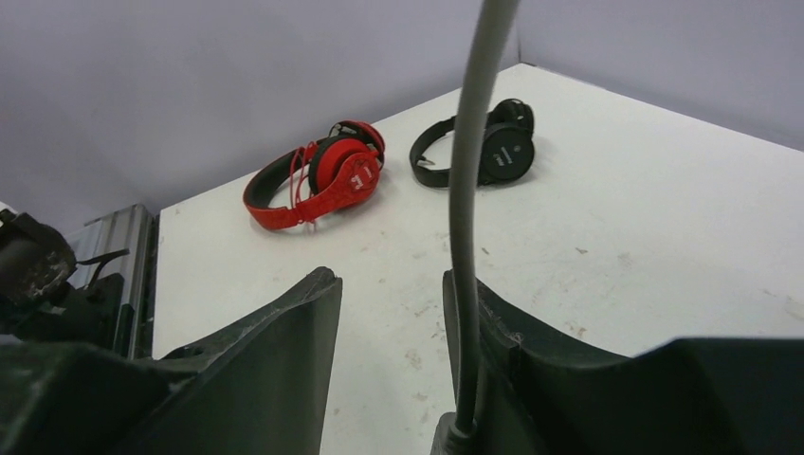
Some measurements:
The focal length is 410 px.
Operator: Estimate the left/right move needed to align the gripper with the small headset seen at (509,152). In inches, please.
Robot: right by 5.2in
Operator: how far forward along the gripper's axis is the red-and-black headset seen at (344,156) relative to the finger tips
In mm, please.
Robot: approx. 299mm
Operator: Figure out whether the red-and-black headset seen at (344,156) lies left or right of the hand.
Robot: left
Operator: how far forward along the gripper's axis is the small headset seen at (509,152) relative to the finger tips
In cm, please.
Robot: approx. 29.4cm
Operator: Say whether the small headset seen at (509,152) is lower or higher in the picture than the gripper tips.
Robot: higher
